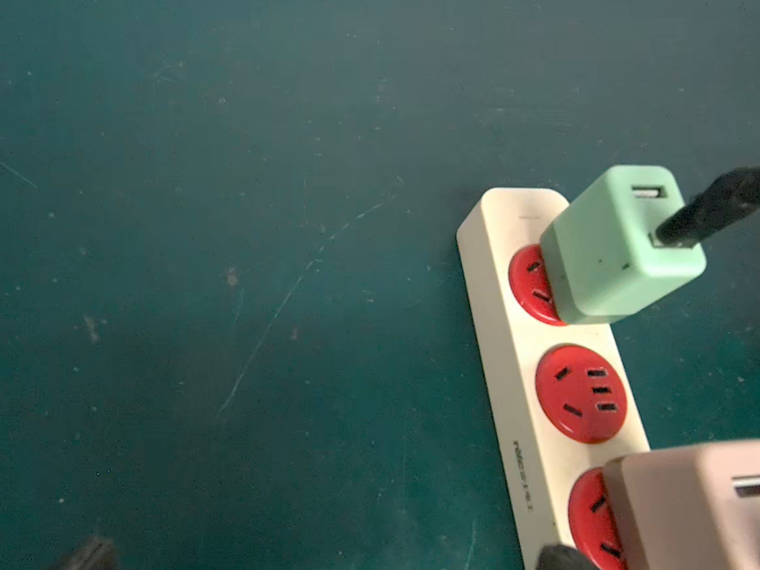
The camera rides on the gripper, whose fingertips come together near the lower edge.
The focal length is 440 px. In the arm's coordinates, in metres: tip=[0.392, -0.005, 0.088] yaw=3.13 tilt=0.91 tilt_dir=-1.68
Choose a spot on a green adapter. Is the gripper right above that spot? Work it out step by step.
Green adapter: pixel (617, 248)
Spot straight below the gripper: (303, 556)
Error right in the image ≈ 0.097 m
Error up in the image ≈ 0.087 m
Image right, in the arm's axes = (cos(yaw), sin(yaw)) = (cos(3.13), sin(3.13)) = (-1.000, 0.012)
Image up, in the arm's axes = (-sin(yaw), cos(yaw)) = (-0.012, -1.000)
Move = error right × image right + error up × image up = 0.097 × (-1.000, 0.012) + 0.087 × (-0.012, -1.000) = (-0.098, -0.086) m
Target = tip + move = (0.392, -0.005) + (-0.098, -0.086) = (0.294, -0.091) m
Distance to move = √((-0.098)² + (-0.086)²) = 0.130 m
Lined up (within 0.02 m)? 0.130 ≥ 0.02, so no
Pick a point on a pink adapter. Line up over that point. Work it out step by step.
Pink adapter: pixel (716, 521)
Spot straight below the gripper: (303, 556)
Error right in the image ≈ 0.105 m
Error up in the image ≈ 0.009 m
Image right, in the arm's axes = (cos(yaw), sin(yaw)) = (cos(3.13), sin(3.13)) = (-1.000, 0.012)
Image up, in the arm's axes = (-sin(yaw), cos(yaw)) = (-0.012, -1.000)
Move = error right × image right + error up × image up = 0.105 × (-1.000, 0.012) + 0.009 × (-0.012, -1.000) = (-0.105, -0.008) m
Target = tip + move = (0.392, -0.005) + (-0.105, -0.008) = (0.287, -0.013) m
Distance to move = √((-0.105)² + (-0.008)²) = 0.105 m
Lined up already (within 0.02 m)? 0.105 ≥ 0.02, so no
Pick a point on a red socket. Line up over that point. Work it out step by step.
Red socket: pixel (582, 391)
Spot straight below the gripper: (303, 556)
Error right in the image ≈ 0.103 m
Error up in the image ≈ 0.053 m
Image right, in the arm's axes = (cos(yaw), sin(yaw)) = (cos(3.13), sin(3.13)) = (-1.000, 0.012)
Image up, in the arm's axes = (-sin(yaw), cos(yaw)) = (-0.012, -1.000)
Move = error right × image right + error up × image up = 0.103 × (-1.000, 0.012) + 0.053 × (-0.012, -1.000) = (-0.104, -0.052) m
Target = tip + move = (0.392, -0.005) + (-0.104, -0.052) = (0.288, -0.057) m
Distance to move = √((-0.104)² + (-0.052)²) = 0.116 m
Lined up already (within 0.02 m)? 0.116 ≥ 0.02, so no
